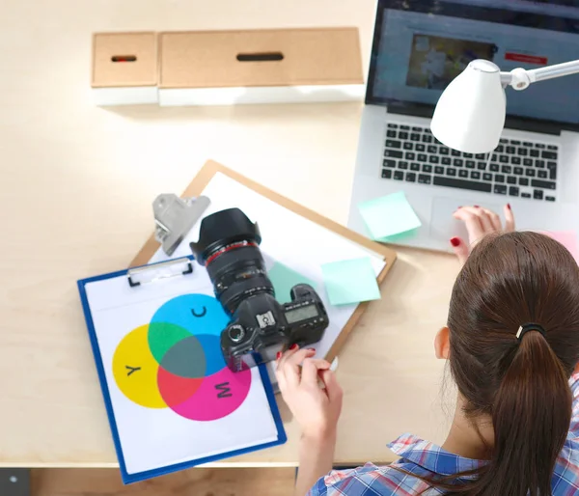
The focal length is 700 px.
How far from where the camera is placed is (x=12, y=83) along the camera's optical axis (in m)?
1.19

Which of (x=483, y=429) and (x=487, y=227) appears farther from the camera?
(x=487, y=227)

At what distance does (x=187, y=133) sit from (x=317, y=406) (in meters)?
0.51

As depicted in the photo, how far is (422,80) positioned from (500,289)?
52 centimetres

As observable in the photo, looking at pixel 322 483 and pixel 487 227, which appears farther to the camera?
pixel 487 227

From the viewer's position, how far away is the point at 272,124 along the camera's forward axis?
1189mm

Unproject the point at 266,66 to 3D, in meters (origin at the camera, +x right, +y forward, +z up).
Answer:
(-0.04, 1.18, 0.30)

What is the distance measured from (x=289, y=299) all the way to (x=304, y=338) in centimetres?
9

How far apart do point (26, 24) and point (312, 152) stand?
0.56 m

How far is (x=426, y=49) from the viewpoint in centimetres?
108

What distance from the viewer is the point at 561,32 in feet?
3.38

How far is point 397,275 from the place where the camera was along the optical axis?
1073 mm

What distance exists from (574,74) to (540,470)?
2.13ft

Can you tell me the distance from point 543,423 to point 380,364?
13.6 inches

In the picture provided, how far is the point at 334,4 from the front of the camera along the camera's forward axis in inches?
51.4

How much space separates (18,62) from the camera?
47.6 inches

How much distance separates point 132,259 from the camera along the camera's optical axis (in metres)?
1.06

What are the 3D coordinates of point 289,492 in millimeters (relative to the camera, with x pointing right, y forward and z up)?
(1, 1273, -443)

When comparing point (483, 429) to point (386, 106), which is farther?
point (386, 106)

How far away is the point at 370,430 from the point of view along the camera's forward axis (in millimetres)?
962

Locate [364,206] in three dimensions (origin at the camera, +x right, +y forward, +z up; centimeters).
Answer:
(12, 111, 7)
